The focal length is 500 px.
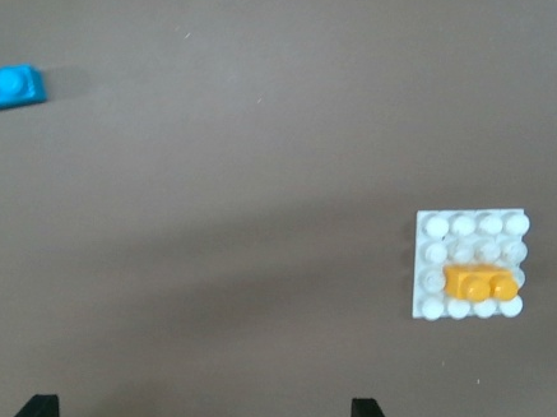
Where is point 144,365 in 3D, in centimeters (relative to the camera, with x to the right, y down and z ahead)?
(-15.6, 18.3, 56.0)

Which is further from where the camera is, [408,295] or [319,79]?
[408,295]

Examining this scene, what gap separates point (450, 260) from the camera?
1.889 feet

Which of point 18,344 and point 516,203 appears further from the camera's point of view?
point 516,203

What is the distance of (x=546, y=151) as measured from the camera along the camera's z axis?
0.593m

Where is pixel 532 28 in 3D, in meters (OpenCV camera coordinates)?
(0.278, -0.198, 0.570)

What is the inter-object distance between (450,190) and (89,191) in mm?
407

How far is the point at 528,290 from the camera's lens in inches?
24.23

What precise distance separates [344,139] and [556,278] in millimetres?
313

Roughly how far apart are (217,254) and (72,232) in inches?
6.41

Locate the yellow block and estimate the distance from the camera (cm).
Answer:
[483,285], 54.3 cm

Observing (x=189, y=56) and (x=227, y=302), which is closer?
(x=189, y=56)

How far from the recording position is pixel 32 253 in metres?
0.525

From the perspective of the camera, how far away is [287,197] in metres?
0.558

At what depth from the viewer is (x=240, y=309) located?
1.862ft

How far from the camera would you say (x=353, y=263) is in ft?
1.903

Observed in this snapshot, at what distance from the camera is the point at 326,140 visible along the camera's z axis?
1.823 ft

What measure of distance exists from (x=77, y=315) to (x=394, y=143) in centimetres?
40.8
